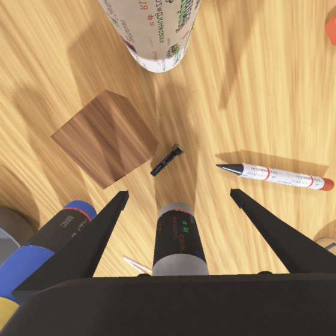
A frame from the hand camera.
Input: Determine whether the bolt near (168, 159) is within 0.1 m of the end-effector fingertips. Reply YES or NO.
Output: YES
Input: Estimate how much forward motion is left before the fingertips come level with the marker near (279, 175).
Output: The forward distance from the fingertips along the gripper's axis to the marker near (279, 175) is 0.04 m.
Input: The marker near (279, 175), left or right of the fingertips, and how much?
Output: For the fingers to line up with the marker near (279, 175), the hand should shift 0.12 m to the right.
